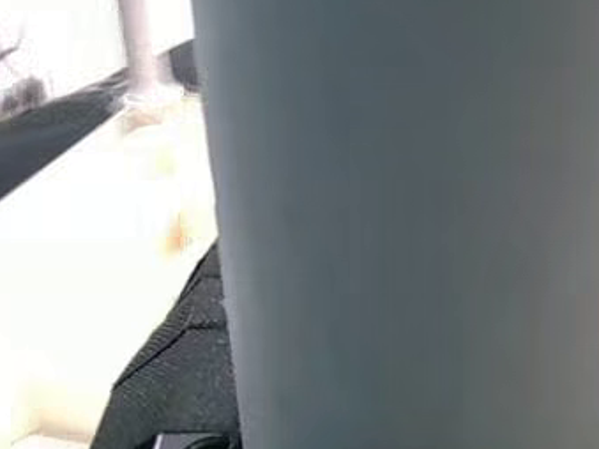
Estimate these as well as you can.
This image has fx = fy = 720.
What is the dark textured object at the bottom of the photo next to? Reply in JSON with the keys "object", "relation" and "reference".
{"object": "dark textured object", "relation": "next to", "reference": "large smooth grey shape"}
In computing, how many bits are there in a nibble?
four bits
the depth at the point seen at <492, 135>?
Maybe 1.8 in.
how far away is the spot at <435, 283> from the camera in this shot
The spot at <435, 283> sits about 2.0 in away.
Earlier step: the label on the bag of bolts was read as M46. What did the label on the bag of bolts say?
M46
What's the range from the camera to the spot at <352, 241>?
Looks like 2.1 in.
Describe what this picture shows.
A large, smooth grey shape fills most of the right side of the view, with a dark textured object beside it and a bright, overexposed pale surface behind on the left.
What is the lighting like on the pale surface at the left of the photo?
very bright, washed out
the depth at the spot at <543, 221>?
1.9 in, roughly.
